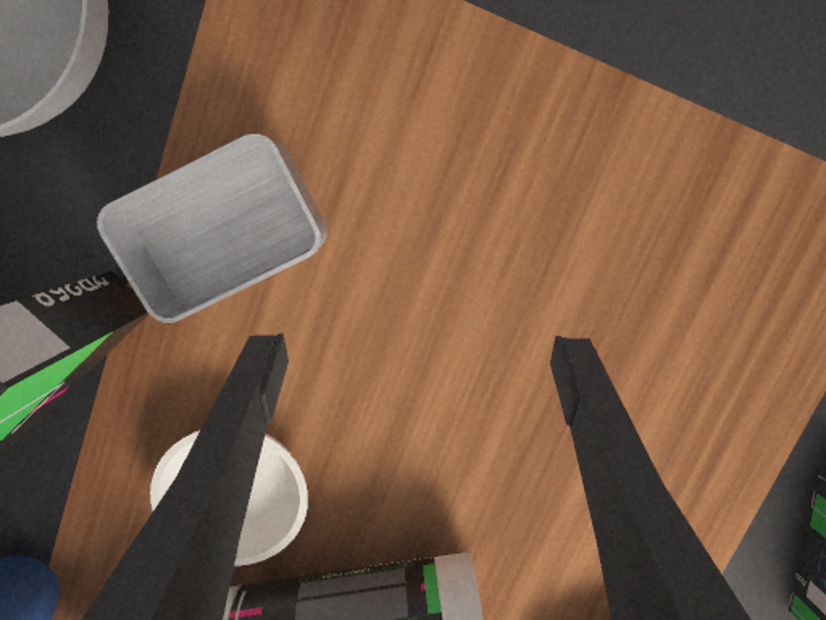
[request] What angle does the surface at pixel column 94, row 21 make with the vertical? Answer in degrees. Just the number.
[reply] 4
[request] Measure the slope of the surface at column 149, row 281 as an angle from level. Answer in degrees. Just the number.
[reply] 90
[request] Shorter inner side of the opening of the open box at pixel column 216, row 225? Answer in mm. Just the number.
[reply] 42
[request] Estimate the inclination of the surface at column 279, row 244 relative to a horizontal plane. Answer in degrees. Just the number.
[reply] 0
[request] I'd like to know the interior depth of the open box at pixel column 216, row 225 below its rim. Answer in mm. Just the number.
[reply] 22
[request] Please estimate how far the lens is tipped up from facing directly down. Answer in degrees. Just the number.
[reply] 13
